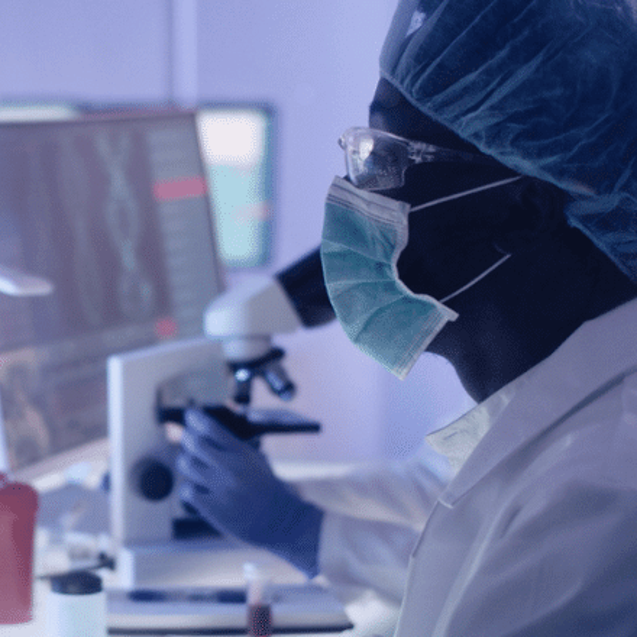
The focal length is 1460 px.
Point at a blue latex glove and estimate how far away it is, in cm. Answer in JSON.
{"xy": [245, 494], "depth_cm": 135.1}
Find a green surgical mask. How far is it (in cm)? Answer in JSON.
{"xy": [377, 275], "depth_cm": 114.0}
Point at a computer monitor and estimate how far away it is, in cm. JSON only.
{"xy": [91, 259], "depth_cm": 152.9}
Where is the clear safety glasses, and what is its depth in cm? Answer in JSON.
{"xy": [393, 157], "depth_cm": 109.6}
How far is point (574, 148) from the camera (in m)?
1.034
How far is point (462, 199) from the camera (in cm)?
108.6
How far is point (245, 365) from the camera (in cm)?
139.6
